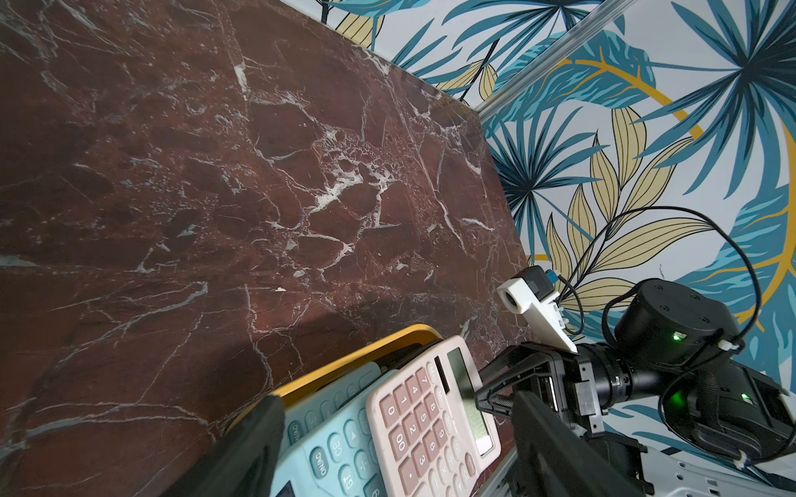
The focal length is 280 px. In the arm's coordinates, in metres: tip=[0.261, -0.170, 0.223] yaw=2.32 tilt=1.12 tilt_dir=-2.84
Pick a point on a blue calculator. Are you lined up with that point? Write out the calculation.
Blue calculator: pixel (330, 464)
Where the gripper would land if it went straight down: (229, 403)
Error right in the image: about 0.051 m
Error up in the image: about -0.035 m
Image right, in the arm's axes = (cos(yaw), sin(yaw)) = (cos(2.32), sin(2.32)) = (-0.681, 0.732)
Image up, in the arm's axes = (-sin(yaw), cos(yaw)) = (-0.732, -0.681)
Move = error right * image right + error up * image up = 0.051 * (-0.681, 0.732) + (-0.035) * (-0.732, -0.681) = (-0.009, 0.061) m
Target = tip + move = (0.261, -0.170) + (-0.009, 0.061) = (0.252, -0.109) m
Length of the move = sqrt((-0.009)^2 + 0.061^2) = 0.062 m
Lined up (within 0.02 m)? 0.062 >= 0.02, so no
